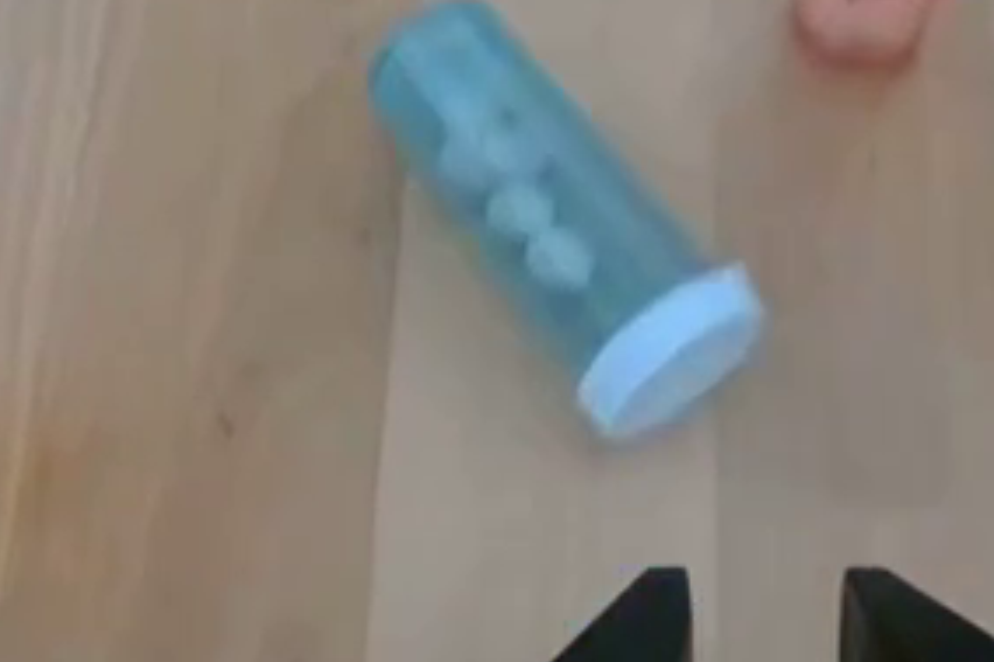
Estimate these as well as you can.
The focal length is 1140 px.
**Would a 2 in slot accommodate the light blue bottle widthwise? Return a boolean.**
True

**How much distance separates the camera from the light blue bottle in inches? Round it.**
5

